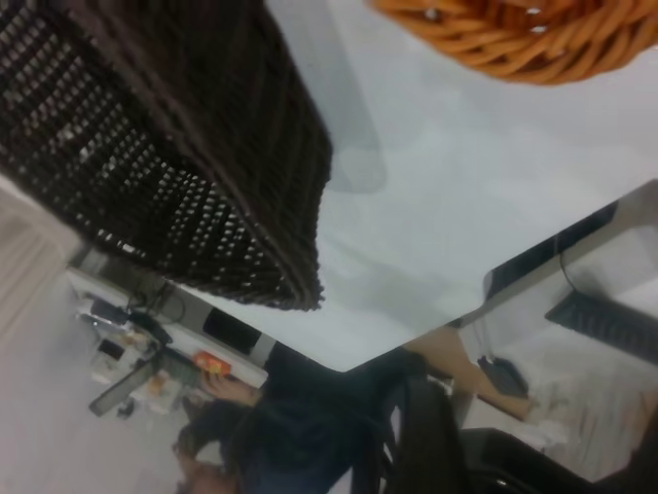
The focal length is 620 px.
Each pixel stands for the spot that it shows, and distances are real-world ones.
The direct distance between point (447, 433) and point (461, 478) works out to 13 mm.
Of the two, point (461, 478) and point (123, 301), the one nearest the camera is point (461, 478).
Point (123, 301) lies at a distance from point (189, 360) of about 221 mm.
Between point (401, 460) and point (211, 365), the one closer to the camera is point (401, 460).
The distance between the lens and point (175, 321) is 1059 mm.
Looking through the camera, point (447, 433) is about 99 mm away.
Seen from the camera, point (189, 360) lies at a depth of 1215 mm.
